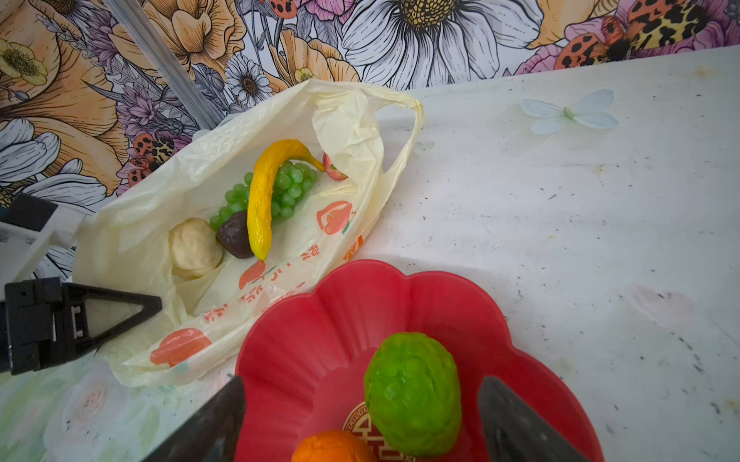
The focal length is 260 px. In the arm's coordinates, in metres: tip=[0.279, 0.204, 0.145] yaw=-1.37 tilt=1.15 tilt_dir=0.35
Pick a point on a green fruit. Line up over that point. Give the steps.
Green fruit: pixel (412, 395)
Spot straight below the gripper: (402, 419)
Gap right in the image: about 0.009 m
Gap up in the image: about 0.010 m
Image right, in the arm's axes = (cos(yaw), sin(yaw)) = (cos(-1.37), sin(-1.37)) = (0.199, -0.980)
Image up, in the arm's axes = (-sin(yaw), cos(yaw)) = (0.980, 0.199)
Move = gap right * image right + gap up * image up = 0.009 * (0.199, -0.980) + 0.010 * (0.980, 0.199) = (0.012, -0.007) m
Goal = tip + move = (0.279, 0.204) + (0.012, -0.007) = (0.291, 0.197) m
Length of the move = sqrt(0.012^2 + (-0.007)^2) = 0.014 m
Lined up before moving (within 0.02 m)? 0.014 < 0.02, so yes
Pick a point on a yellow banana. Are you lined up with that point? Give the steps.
Yellow banana: pixel (262, 195)
Spot straight below the gripper: (402, 419)
Gap right in the image: about -0.154 m
Gap up in the image: about 0.229 m
Image right, in the arm's axes = (cos(yaw), sin(yaw)) = (cos(-1.37), sin(-1.37)) = (0.199, -0.980)
Image up, in the arm's axes = (-sin(yaw), cos(yaw)) = (0.980, 0.199)
Move = gap right * image right + gap up * image up = -0.154 * (0.199, -0.980) + 0.229 * (0.980, 0.199) = (0.194, 0.196) m
Goal = tip + move = (0.279, 0.204) + (0.194, 0.196) = (0.473, 0.400) m
Length of the move = sqrt(0.194^2 + 0.196^2) = 0.276 m
Lined up (within 0.02 m)? 0.276 >= 0.02, so no
